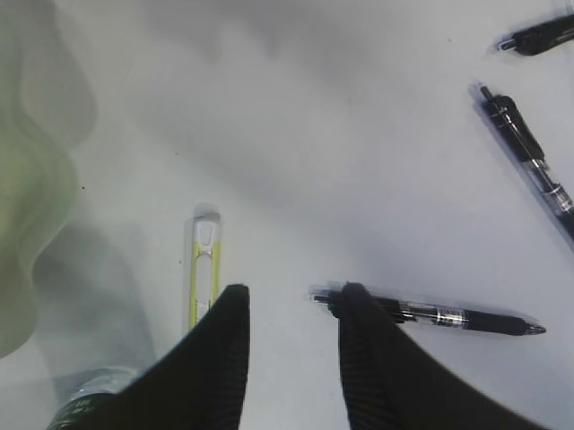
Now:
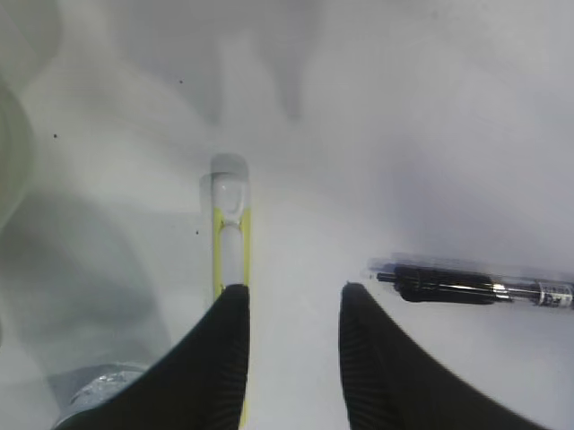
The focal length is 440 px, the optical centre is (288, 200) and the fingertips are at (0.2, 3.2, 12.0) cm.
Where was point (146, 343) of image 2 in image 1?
[135, 350]
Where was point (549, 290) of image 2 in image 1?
[444, 313]
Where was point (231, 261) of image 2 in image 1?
[204, 282]
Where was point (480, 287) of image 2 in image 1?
[394, 309]
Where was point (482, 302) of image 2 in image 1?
[394, 321]
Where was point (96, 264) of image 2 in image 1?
[102, 283]
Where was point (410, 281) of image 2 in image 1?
[339, 302]
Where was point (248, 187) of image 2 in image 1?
[219, 227]
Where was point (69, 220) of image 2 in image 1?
[86, 247]
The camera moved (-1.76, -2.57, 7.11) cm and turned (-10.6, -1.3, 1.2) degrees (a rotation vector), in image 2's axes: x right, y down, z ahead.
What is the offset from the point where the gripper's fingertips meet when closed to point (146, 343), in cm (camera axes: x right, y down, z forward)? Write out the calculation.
Same point in image 1: (135, 350)
Lens distortion: small
With the camera's turn undone = (135, 350) rotated by (10.6, 1.3, -1.2) degrees = (155, 266)
Parallax in y = 266 - 343 = -77 px
Pixels from centre = 266 - 200 = 66 px
Depth = (focal length * move down - pixels from centre * move ahead) / parallax = (440 * (-2.57) - 66 * 7.11) / (-77) = (-1130.8 - 469.26) / (-77) = -1600.06 / (-77) = 20.8 cm
Right of the camera = (x - centre x) * depth / focal length = (146 - 288) * 20.8 / 440 = -6.7 cm
Down from the camera = (y - centre y) * depth / focal length = (343 - 200) * 20.8 / 440 = 6.8 cm
From the fingertips = (right, down, depth) - fingertips = (-6.7, 6.8, 20.8) - (0.2, 3.2, 12.0) = (-6.9, 3.6, 8.8) cm
Is that point where the fingertips would close? no
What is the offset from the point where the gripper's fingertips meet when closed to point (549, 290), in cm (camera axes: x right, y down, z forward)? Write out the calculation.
Same point in image 1: (444, 313)
Lens distortion: small
With the camera's turn undone = (444, 313) rotated by (10.6, 1.3, -1.2) degrees = (452, 227)
Parallax in x = 452 - 549 = -97 px
Pixels from centre = 452 - 288 = 164 px
Depth = (focal length * move right - pixels from centre * move ahead) / parallax = (440 * (-1.76) - 164 * 7.11) / (-97) = (-774.4 - 1166.04) / (-97) = -1940.44 / (-97) = 20.0 cm
Right of the camera: about 11.7 cm
Down from the camera: about 4.1 cm
From the fingertips = (right, down, depth) - fingertips = (11.7, 4.1, 20.0) - (0.2, 3.2, 12.0) = (11.5, 0.9, 8.0) cm
Is that point where the fingertips would close? no
